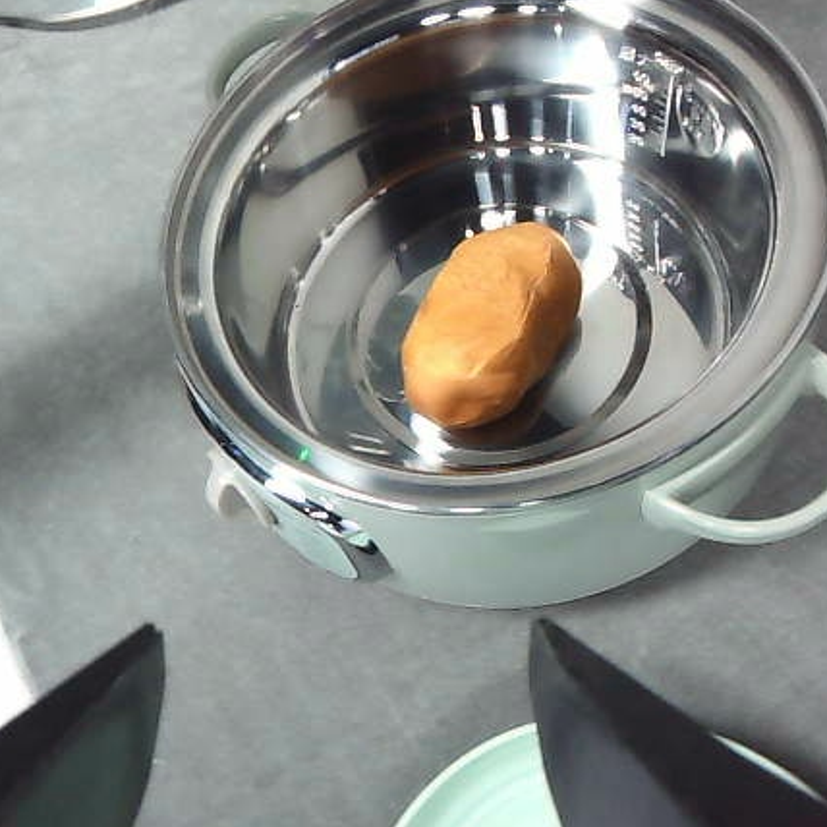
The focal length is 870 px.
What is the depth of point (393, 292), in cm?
42.6
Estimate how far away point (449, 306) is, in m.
0.338
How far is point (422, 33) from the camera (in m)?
0.368
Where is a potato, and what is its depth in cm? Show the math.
Location: (495, 317)
Endpoints: (435, 422), (548, 229)
Apparent size = √((548 - 435)² + (422 - 229)²) = 224 px
Actual size ≈ 8.8 cm
Depth = focal length · actual size / apparent size = 870 · 8.8 / 224 = 34.2 cm
